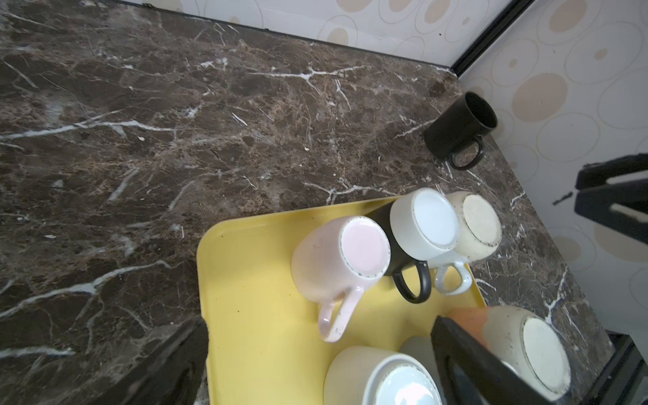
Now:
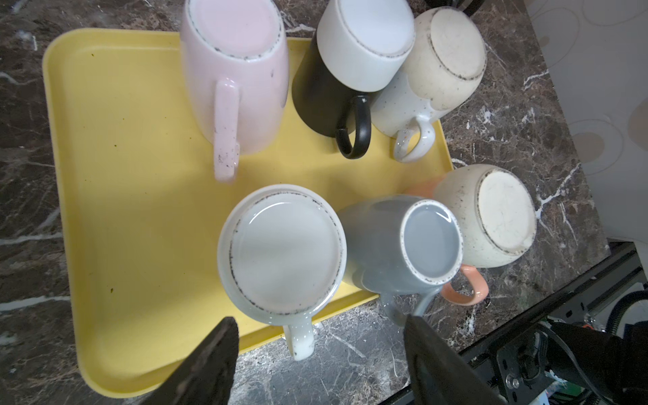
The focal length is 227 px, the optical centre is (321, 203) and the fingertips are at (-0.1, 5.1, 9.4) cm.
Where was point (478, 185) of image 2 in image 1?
[521, 334]
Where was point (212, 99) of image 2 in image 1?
[341, 295]
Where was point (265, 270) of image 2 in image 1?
out of view
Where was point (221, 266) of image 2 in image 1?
out of view
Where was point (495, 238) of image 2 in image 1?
[544, 380]
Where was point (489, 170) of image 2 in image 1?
[524, 318]
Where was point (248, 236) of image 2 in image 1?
out of view
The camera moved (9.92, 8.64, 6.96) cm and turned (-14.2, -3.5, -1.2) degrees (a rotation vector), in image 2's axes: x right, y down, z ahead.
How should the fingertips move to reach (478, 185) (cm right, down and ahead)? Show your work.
Same point in image 1: (521, 334)
Lens distortion: small, but non-square pixels can throw off triangulation
Depth ≈ 18.3 cm
Right of the camera ≈ 12.7 cm
Down from the camera ≈ -1.3 cm
Offset = (right, down, depth) - fingertips = (12.7, -1.3, 18.3) - (-0.1, 5.1, 9.4) = (12.8, -6.4, 8.9) cm
Would the fingertips close on that exact spot? no
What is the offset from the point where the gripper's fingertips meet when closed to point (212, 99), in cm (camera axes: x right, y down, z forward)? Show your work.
Same point in image 1: (341, 295)
Lens distortion: small
Without the rotation = (341, 295) rotated by (14.2, 3.5, 1.2) degrees = (352, 235)
Parallax in x = 352 - 212 = 140 px
Pixels from centre = 352 - 321 = 31 px
Depth = (focal length * move right - pixels from centre * move ahead) / parallax = (227 * 9.92 - 31 * 6.96) / 140 = (2251.84 - 215.76) / 140 = 2036.08 / 140 = 14.5 cm
Right of the camera ≈ -7.0 cm
Down from the camera ≈ -6.2 cm
Offset = (right, down, depth) - fingertips = (-7.0, -6.2, 14.5) - (-0.1, 5.1, 9.4) = (-6.9, -11.3, 5.1) cm
Would the fingertips close on that exact spot? no
